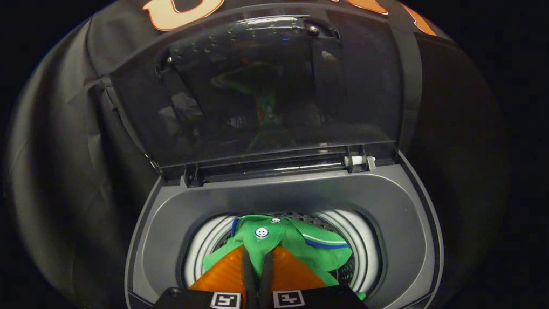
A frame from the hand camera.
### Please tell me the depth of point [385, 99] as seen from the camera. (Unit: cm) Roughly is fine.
Looks like 18 centimeters.

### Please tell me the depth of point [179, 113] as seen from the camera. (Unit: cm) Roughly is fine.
Its depth is about 20 centimeters.

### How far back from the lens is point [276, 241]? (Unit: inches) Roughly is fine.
Around 5 inches.

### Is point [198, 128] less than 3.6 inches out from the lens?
No.

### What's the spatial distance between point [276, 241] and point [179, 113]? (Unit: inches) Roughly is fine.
The distance is about 8 inches.

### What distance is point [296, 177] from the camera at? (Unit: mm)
The camera is 202 millimeters from point [296, 177].

